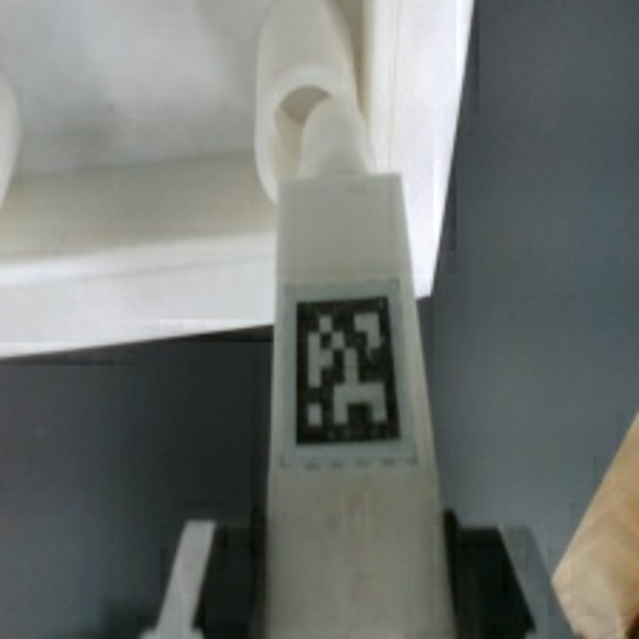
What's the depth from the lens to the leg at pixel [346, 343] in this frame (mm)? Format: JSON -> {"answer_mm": 83}
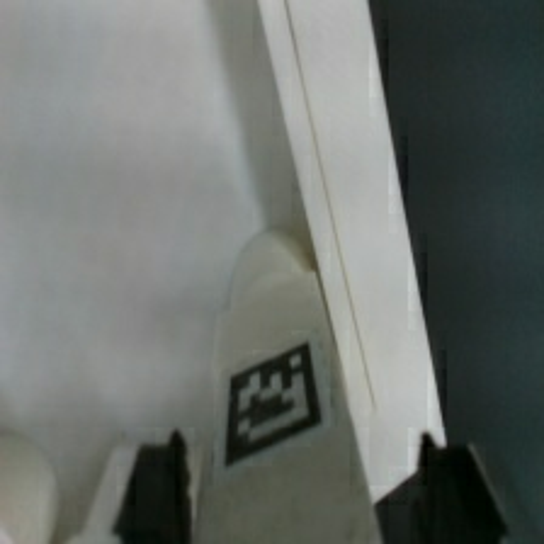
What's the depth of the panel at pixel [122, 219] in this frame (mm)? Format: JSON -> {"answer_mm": 136}
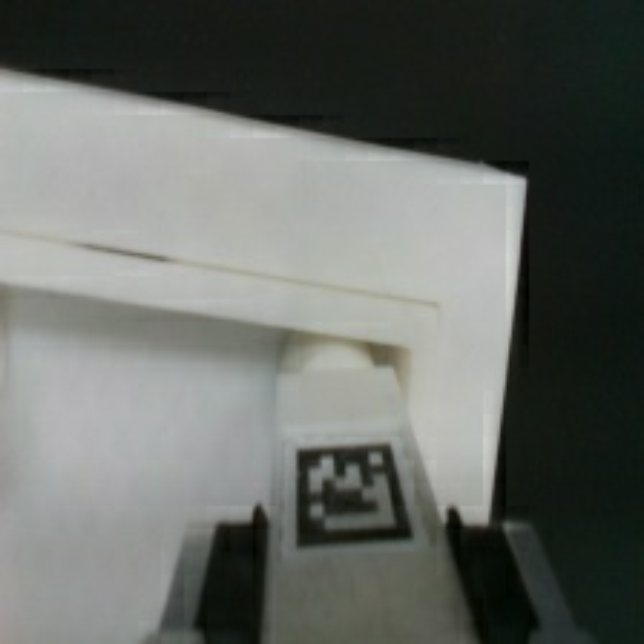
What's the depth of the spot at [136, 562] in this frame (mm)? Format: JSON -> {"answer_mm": 149}
